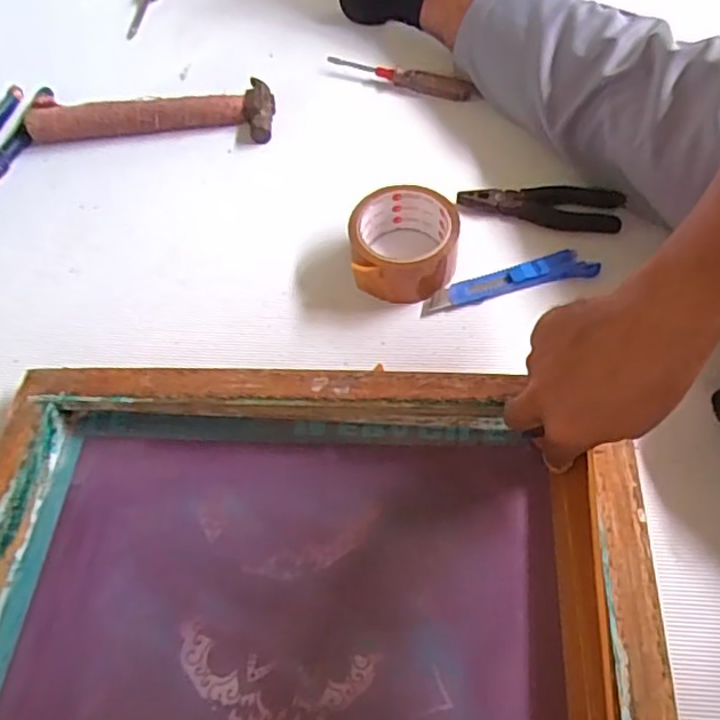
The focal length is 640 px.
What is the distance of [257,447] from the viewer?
49.7cm

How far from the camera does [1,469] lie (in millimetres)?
460

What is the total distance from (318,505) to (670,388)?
0.249m

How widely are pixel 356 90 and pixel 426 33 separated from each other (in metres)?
0.109

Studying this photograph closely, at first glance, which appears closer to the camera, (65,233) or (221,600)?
(221,600)

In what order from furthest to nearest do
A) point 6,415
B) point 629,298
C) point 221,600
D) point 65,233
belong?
point 65,233
point 6,415
point 221,600
point 629,298

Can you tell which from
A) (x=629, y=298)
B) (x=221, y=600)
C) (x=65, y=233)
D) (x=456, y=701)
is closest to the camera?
(x=629, y=298)

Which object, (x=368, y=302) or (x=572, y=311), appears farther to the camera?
(x=368, y=302)

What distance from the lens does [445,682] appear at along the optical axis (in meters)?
0.403

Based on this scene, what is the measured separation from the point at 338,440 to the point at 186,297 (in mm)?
202

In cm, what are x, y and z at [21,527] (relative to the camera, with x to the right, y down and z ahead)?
(-24.3, 12.0, 45.8)

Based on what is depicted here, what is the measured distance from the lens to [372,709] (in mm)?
397

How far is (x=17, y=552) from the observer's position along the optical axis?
456 millimetres

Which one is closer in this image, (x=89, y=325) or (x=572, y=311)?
(x=572, y=311)

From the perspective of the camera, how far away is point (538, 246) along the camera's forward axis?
59.0cm

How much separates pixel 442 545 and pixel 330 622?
0.092 metres

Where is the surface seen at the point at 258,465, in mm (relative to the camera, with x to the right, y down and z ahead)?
(-77, 81, 488)

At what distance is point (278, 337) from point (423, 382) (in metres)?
0.142

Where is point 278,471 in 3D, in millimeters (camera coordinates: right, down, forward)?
(-62, 84, 483)

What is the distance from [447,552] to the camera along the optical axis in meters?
0.442

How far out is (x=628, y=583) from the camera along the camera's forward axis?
1.289ft

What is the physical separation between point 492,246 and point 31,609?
47.7cm

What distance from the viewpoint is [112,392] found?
1.612 ft
